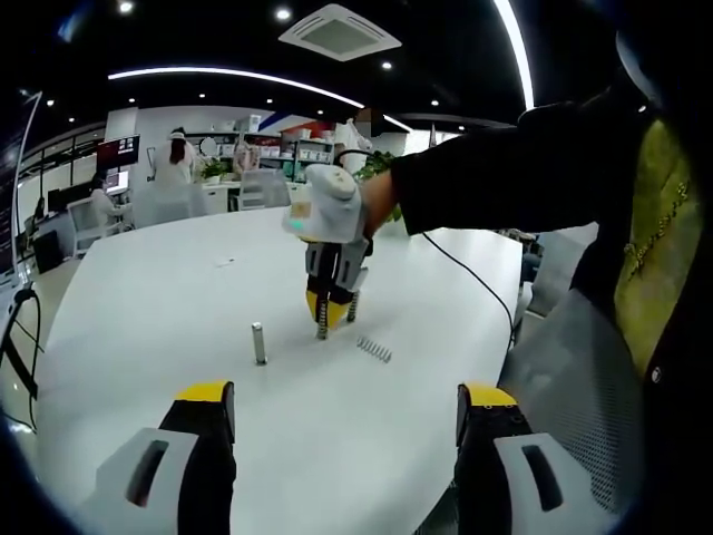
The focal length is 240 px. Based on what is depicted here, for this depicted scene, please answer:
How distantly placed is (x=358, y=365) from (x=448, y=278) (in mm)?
423

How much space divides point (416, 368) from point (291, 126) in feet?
19.813

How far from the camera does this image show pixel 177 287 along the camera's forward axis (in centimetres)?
38.2

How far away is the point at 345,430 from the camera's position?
0.665 feet

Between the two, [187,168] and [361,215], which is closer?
[361,215]

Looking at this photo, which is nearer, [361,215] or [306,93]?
[361,215]

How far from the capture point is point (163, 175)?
1.518 metres

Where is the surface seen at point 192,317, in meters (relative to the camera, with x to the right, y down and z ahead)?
(-0.257, 0.063, 0.315)

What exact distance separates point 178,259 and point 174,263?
3.3cm

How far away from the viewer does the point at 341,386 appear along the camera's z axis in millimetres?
257

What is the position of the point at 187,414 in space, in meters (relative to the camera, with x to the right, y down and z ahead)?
(-0.066, 0.055, 0.066)

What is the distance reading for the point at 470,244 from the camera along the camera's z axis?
1.065m

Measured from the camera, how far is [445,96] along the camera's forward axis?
3.074 m

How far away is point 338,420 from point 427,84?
4.566 meters

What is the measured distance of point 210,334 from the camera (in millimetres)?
292

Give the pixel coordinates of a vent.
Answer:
[340, 30]

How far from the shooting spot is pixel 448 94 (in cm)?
295.9

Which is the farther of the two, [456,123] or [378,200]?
[456,123]
